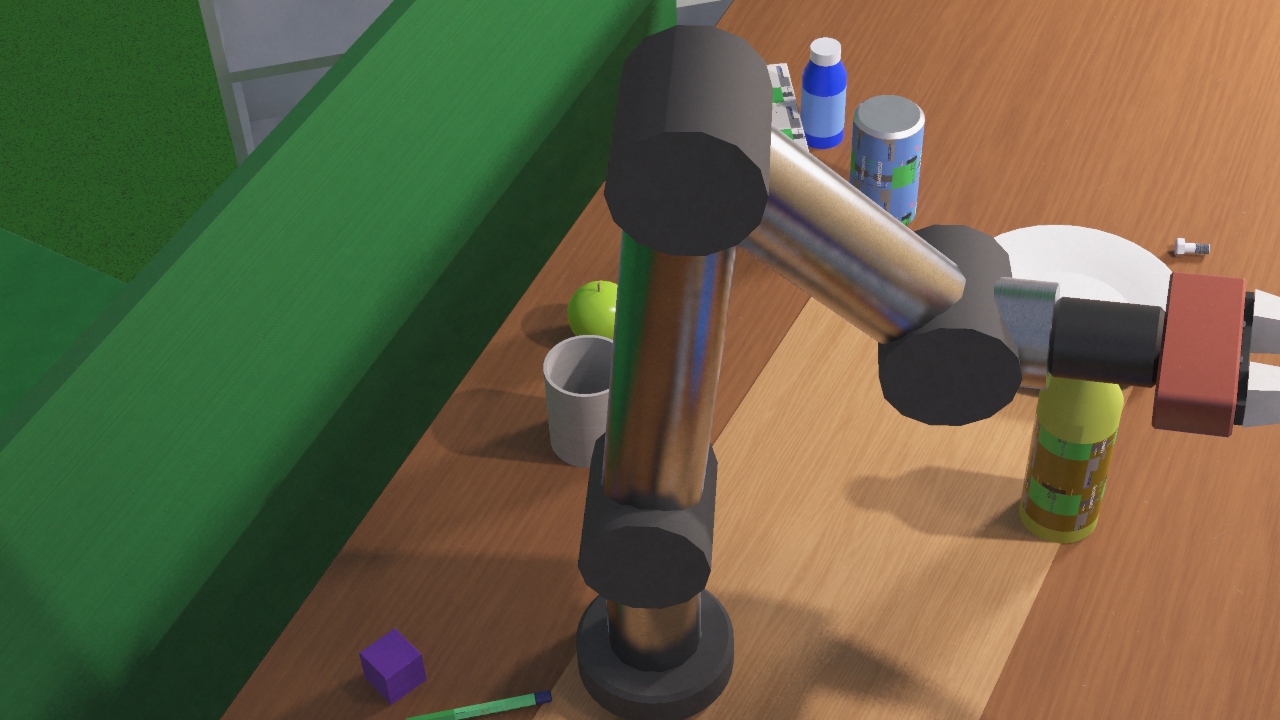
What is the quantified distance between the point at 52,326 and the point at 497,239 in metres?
0.623

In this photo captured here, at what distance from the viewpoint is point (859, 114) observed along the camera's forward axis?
1.726 metres

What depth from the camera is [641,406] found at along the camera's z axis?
1.191 m

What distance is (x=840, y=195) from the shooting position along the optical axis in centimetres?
111.5

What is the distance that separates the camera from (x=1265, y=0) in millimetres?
2044

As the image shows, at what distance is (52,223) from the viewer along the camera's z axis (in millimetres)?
3183

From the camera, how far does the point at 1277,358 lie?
165.5 centimetres

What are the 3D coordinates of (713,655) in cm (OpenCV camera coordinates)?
(5.6, 22.4, 140.2)

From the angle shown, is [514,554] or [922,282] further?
[514,554]

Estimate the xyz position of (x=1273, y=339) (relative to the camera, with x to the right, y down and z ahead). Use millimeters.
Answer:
(411, -13, 1199)

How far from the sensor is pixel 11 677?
1.470 metres

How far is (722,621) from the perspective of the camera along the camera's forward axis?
4.674 feet

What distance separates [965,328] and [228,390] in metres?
0.753

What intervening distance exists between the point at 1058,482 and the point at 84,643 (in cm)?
81.5

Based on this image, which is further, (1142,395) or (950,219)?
(950,219)

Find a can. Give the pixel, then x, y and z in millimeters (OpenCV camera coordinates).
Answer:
(888, 153), at (231, -192, 1717)

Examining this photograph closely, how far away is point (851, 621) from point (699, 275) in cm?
46.0

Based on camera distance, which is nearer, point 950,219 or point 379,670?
point 379,670
